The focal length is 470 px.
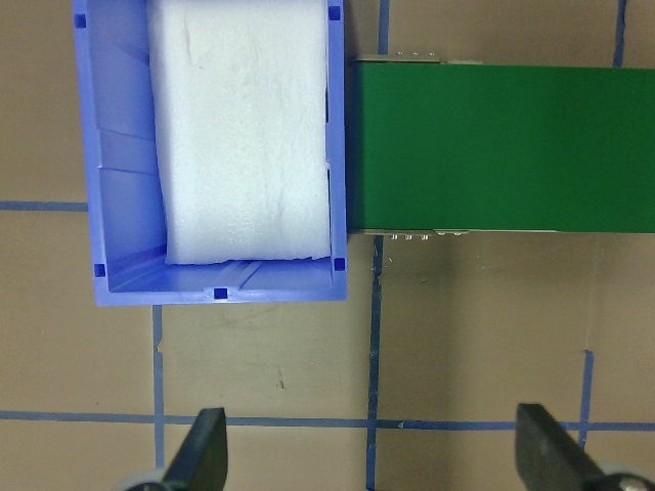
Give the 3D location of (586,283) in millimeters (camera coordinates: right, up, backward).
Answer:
(280, -40, -518)

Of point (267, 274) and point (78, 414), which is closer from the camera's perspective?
point (267, 274)

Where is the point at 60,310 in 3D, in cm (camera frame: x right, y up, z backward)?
(-29.7, -7.0, -52.3)

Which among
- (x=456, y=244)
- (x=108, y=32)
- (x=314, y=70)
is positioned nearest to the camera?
(x=108, y=32)

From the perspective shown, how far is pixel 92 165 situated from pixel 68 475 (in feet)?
1.288

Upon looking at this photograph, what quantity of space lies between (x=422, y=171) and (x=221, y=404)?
0.338 m

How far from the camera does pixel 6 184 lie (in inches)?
19.93

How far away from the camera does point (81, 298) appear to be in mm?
521

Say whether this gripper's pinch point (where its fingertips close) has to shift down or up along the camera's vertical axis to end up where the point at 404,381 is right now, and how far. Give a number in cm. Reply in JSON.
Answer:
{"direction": "down", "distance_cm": 9.3}

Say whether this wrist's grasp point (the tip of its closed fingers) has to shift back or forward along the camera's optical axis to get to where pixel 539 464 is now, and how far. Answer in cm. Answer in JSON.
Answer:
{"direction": "back", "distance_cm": 3.3}

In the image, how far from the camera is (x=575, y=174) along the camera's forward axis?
0.435 m

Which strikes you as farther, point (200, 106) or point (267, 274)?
point (200, 106)

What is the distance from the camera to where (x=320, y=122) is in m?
0.463

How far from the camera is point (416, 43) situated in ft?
1.600

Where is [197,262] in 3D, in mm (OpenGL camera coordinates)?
(-135, -15, -479)

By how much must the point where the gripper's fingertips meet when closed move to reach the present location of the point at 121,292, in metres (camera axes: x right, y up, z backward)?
(-0.180, 0.022, -0.219)

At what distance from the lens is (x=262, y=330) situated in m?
0.525

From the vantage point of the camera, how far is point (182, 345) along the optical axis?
1.731 feet

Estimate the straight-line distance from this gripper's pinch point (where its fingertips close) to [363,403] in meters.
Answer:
0.394

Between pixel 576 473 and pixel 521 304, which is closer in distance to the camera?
pixel 576 473

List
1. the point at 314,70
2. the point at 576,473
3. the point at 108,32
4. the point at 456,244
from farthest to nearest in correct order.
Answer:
the point at 456,244, the point at 314,70, the point at 108,32, the point at 576,473

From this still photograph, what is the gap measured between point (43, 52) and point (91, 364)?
33.7 cm

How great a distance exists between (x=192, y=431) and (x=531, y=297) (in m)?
0.468

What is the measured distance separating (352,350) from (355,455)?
0.125 meters

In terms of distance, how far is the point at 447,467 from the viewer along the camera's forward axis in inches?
21.44

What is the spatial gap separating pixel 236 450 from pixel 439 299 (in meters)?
0.288

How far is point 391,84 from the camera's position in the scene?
424 mm
